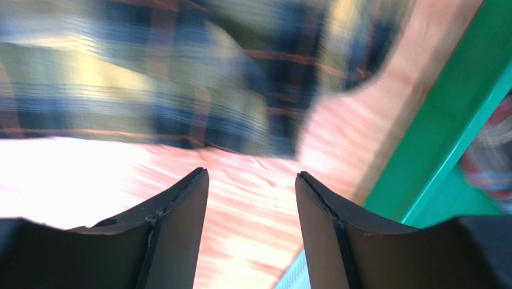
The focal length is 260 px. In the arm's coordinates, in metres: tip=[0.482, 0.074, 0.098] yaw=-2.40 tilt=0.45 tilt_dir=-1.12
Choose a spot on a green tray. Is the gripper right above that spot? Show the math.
Green tray: pixel (444, 120)
Going straight down, the gripper lands at: (239, 123)
Gap right in the picture ≈ 0.157 m
Gap up in the picture ≈ 0.009 m
Picture right, in the arm's axes = (cos(yaw), sin(yaw)) = (cos(-2.40), sin(-2.40)) = (-0.737, -0.675)
Picture up, in the arm's axes = (-sin(yaw), cos(yaw)) = (0.675, -0.737)
Move = gap right × picture right + gap up × picture up = 0.157 × (-0.737, -0.675) + 0.009 × (0.675, -0.737) = (-0.110, -0.113) m
Goal = tip + move = (0.482, 0.074) + (-0.110, -0.113) = (0.372, -0.039) m
Distance to move = √((-0.110)² + (-0.113)²) = 0.158 m
Lined up (within 0.02 m)? 0.158 ≥ 0.02, so no
